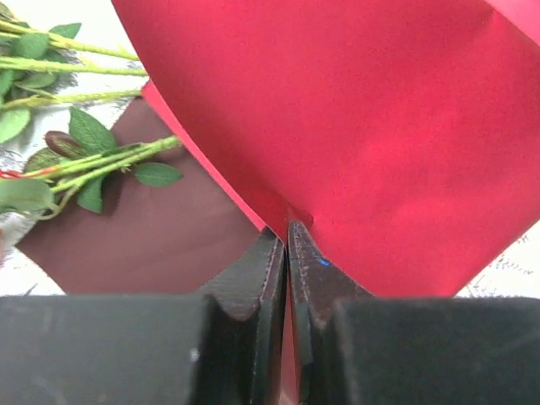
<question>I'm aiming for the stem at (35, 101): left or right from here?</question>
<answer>left</answer>
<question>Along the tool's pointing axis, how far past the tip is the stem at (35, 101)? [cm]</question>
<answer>14.4 cm</answer>
